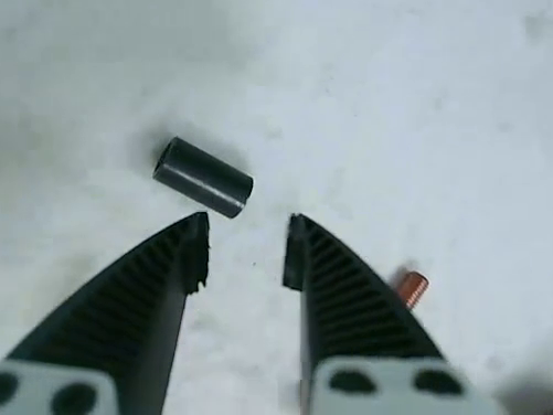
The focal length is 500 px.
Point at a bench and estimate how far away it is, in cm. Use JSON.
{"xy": [407, 18], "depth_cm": 21.7}
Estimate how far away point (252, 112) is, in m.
0.196
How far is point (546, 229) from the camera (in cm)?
23.5
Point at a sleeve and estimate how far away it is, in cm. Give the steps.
Pixel: (202, 176)
Edge pixels: (161, 155), (247, 202)
Apparent span = sqrt((247 - 161)^2 + (202 - 155)^2) = 98 px
Physical span ≈ 3.5 cm
Distance = focal length * physical span / apparent span = 500 * 3.5 / 98 = 17.9 cm
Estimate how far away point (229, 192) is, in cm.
17.7
